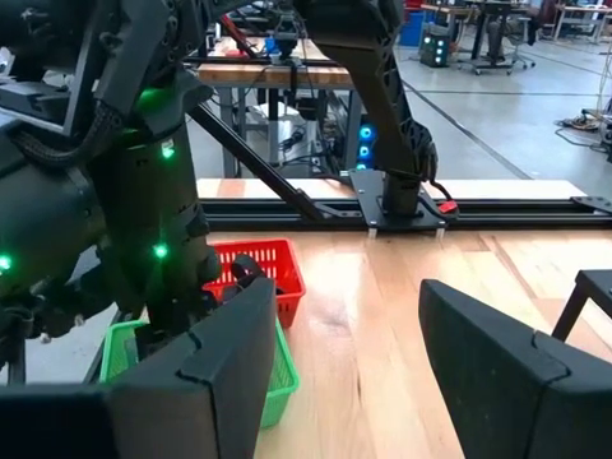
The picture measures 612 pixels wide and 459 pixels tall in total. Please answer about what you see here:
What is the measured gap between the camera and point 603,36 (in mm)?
5708

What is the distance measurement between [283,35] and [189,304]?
163.5 cm

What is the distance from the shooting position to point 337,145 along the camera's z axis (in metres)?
2.594

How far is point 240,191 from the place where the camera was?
74.0cm

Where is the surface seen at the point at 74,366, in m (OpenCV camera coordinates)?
(-0.228, 0.135, 0.411)

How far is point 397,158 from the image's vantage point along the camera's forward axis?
0.576 metres

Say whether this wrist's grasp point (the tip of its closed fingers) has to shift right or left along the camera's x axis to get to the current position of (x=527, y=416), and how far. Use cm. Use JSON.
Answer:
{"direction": "right", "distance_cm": 2.1}

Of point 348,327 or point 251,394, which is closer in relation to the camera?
point 251,394

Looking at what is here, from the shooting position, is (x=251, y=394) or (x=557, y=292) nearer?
(x=251, y=394)

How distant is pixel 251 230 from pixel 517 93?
516.4cm

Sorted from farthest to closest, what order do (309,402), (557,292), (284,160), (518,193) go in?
1. (284,160)
2. (518,193)
3. (557,292)
4. (309,402)

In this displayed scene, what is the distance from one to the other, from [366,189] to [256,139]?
239.2 cm

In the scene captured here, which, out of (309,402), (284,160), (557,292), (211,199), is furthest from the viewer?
(284,160)

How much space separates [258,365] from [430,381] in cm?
36.9

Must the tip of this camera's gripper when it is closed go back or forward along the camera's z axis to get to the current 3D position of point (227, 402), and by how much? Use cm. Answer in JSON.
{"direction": "back", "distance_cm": 4.3}

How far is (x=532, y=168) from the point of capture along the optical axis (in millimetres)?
2996

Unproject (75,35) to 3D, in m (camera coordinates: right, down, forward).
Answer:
(-0.098, -0.083, 0.177)

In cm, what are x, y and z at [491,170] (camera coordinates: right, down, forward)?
(134.7, -43.1, 296.7)

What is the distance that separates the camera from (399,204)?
63.7 cm

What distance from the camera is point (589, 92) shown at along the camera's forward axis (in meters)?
4.716

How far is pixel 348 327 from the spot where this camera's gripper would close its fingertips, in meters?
0.373

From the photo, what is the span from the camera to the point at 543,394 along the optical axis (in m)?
0.058

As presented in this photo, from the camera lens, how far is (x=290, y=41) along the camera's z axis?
66.78 inches

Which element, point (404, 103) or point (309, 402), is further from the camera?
point (404, 103)

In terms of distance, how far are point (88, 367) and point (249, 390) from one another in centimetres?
40.2

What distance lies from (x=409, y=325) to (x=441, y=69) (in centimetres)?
588.8

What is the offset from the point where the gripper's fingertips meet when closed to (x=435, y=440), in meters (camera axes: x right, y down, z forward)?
(0.099, 0.164, 0.245)
